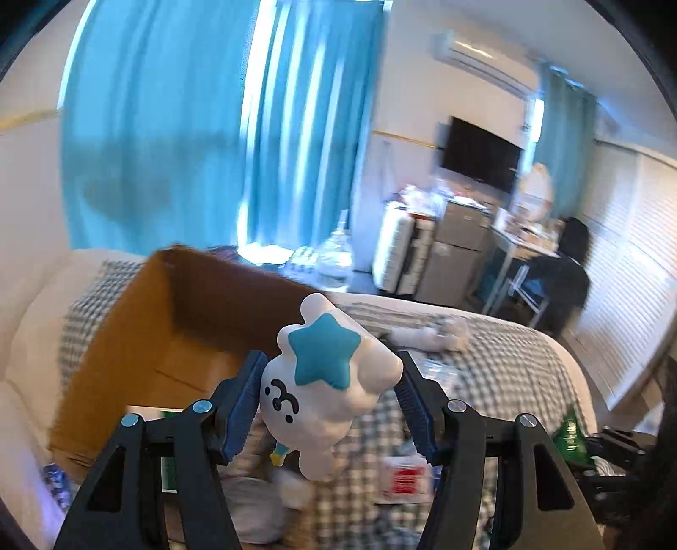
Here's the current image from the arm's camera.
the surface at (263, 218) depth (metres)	1.96
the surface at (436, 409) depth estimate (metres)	0.08
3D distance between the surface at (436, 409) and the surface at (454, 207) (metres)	1.70
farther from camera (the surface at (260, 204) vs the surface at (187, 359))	surface at (260, 204)
